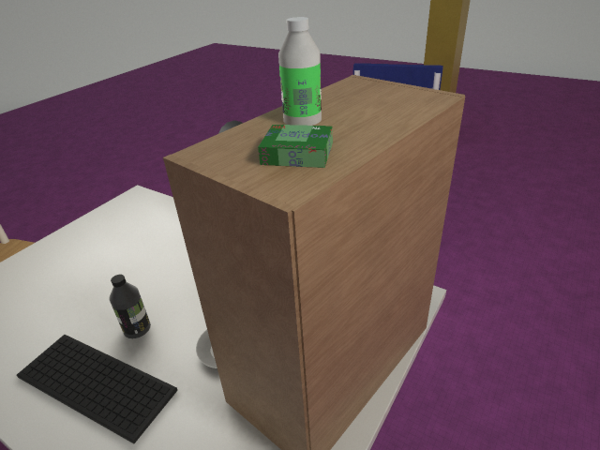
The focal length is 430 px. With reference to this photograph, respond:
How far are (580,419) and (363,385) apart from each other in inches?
43.26

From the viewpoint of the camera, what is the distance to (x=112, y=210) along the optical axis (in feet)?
5.121

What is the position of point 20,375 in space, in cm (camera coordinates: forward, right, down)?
(97.2, -63.1, 33.9)

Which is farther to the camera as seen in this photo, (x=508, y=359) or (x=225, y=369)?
(x=508, y=359)

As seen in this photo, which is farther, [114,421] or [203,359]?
[203,359]

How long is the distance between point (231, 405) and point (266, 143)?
1.974 feet

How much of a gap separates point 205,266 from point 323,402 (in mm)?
296

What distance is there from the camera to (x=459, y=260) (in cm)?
216.4

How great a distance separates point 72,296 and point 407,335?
903 millimetres

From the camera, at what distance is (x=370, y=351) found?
79.4 centimetres

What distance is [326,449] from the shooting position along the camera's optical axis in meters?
0.796

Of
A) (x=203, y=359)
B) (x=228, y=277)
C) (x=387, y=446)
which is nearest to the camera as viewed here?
(x=228, y=277)

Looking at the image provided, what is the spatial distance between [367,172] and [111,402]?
0.738 m

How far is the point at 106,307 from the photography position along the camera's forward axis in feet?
3.794

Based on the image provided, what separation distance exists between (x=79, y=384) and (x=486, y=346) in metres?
1.463

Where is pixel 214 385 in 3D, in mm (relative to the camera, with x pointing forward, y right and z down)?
(940, -187, 350)

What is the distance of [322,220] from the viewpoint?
19.96 inches

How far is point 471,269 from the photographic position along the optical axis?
6.898 ft

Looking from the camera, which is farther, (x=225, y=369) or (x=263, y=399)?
(x=225, y=369)

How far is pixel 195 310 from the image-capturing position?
44.40 inches

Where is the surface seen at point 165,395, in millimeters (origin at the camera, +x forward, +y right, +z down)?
(911, -284, 359)

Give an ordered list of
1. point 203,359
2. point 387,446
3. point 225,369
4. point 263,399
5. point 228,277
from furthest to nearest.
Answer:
point 387,446, point 203,359, point 225,369, point 263,399, point 228,277

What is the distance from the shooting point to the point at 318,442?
0.751 metres
